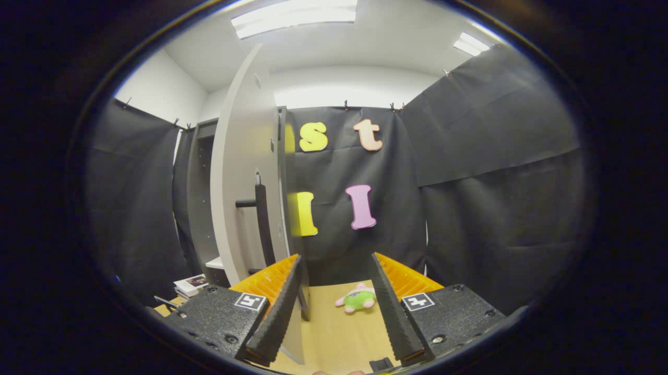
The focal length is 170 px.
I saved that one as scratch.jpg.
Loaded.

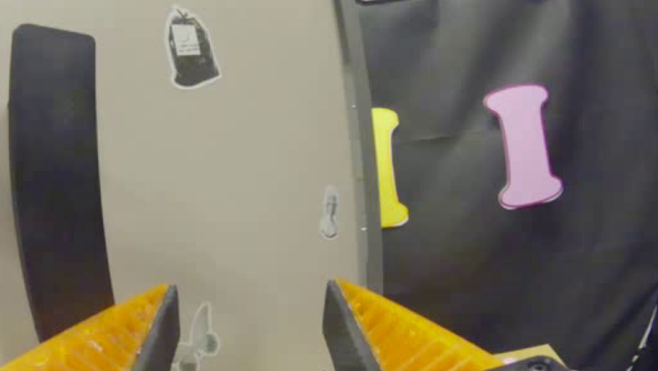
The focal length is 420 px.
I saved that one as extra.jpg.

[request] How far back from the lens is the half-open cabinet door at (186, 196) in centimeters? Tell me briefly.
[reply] About 21.0 centimetres.
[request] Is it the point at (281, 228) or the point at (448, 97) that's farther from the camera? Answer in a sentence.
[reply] The more distant is the point at (448, 97).
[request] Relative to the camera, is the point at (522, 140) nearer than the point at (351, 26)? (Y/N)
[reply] N
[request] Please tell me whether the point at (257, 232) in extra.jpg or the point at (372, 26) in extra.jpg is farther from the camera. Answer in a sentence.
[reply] My answer is the point at (372, 26) in extra.jpg.
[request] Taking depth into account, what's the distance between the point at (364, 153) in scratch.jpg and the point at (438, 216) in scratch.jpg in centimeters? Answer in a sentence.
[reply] It comes to 65.5 centimetres.
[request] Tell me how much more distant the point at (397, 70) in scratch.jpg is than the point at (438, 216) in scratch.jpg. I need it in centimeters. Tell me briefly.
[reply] 52.0 centimetres, approximately.
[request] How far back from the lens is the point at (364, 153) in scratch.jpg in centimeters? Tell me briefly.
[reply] 105.2 centimetres, roughly.
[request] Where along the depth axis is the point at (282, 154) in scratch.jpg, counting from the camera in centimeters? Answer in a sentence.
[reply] The point at (282, 154) in scratch.jpg sits about 49.0 centimetres away.
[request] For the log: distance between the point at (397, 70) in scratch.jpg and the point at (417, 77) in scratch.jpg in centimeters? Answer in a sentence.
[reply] The distance is about 26.2 centimetres.
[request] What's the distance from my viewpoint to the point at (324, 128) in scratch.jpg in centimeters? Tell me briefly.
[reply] Maybe 107.0 centimetres.
